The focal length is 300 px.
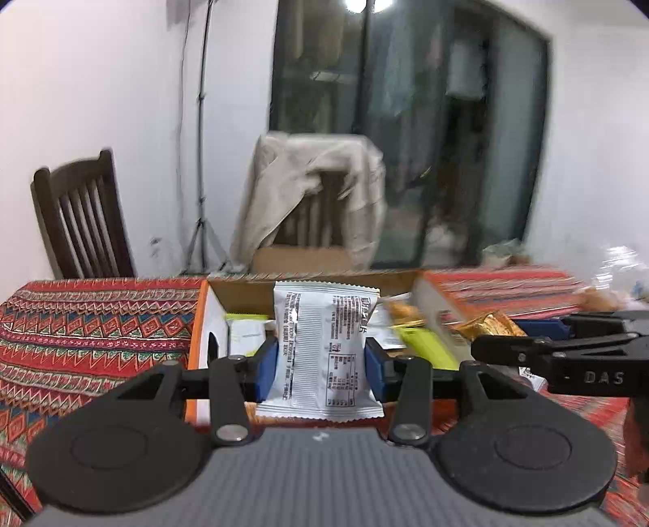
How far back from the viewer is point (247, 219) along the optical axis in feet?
3.696

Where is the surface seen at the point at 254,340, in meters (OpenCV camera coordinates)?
(-0.080, 0.084, 0.351)

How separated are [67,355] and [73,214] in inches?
19.72

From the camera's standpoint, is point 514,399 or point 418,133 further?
point 418,133

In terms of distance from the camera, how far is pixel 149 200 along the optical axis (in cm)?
116.7

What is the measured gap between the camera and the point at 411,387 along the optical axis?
8.0 cm

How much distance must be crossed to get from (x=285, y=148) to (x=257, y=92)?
2.322 ft

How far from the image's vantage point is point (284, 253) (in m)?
1.138

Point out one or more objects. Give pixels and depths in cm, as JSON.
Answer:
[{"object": "beige jacket", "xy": [282, 179], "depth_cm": 108.3}, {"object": "open cardboard box", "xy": [203, 324], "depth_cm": 30.7}, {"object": "dark wooden chair", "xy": [81, 219], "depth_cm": 63.1}, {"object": "red patterned cloth", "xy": [81, 324], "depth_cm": 35.5}, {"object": "white snack packet", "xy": [323, 349], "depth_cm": 13.8}]

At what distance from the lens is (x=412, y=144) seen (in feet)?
7.201

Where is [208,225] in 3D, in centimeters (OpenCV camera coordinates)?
(-64.6, -25.8, 163.7)

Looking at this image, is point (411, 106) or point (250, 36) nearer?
point (250, 36)

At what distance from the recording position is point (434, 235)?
266.8 cm

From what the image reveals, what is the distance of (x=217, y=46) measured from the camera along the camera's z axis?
1.215m

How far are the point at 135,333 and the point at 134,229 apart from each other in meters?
0.896

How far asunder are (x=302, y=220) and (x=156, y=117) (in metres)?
0.830

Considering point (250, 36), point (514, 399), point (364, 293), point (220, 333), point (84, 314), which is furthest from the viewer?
point (250, 36)

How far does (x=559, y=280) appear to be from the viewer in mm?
617
